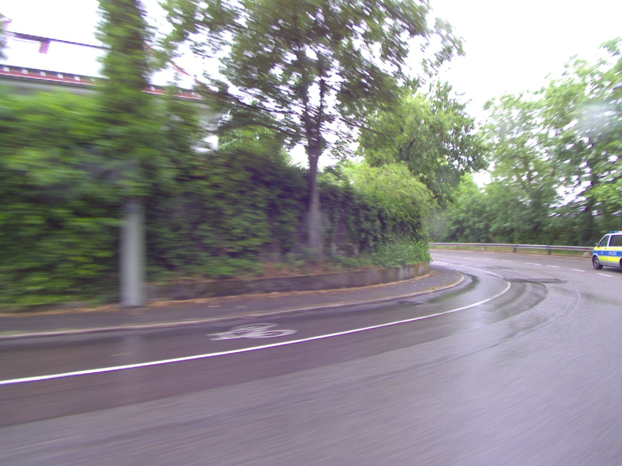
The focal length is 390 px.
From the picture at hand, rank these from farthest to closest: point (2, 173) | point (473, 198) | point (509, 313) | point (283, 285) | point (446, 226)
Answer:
point (446, 226), point (473, 198), point (283, 285), point (509, 313), point (2, 173)

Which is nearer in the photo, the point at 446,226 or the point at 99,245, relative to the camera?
the point at 99,245

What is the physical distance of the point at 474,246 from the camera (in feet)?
131

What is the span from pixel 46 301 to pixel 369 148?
35.2 feet

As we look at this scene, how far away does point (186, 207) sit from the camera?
9.25m

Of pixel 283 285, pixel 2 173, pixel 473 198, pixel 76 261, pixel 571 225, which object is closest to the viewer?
pixel 2 173

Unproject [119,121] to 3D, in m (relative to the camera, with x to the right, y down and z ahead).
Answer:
(-3.63, -2.05, 7.47)

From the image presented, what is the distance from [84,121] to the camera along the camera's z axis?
7.15 meters

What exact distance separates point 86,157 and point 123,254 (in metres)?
1.86

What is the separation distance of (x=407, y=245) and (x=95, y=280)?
11.9 metres

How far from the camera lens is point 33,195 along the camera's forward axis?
714 centimetres

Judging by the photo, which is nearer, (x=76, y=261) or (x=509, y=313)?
(x=76, y=261)

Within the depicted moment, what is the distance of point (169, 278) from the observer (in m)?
8.60

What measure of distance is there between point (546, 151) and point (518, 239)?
849 cm

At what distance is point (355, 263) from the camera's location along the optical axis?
12.6m

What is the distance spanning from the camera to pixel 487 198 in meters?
41.1

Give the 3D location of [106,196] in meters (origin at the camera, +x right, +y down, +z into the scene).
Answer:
(-3.87, -0.66, 7.42)

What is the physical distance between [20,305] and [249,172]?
5705 millimetres

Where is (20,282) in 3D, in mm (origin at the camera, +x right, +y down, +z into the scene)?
(-5282, 867, 7163)

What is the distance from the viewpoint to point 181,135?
9044 mm

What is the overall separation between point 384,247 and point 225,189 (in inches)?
279

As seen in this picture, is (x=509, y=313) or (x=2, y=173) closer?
(x=2, y=173)

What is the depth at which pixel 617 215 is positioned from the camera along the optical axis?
30.5 m
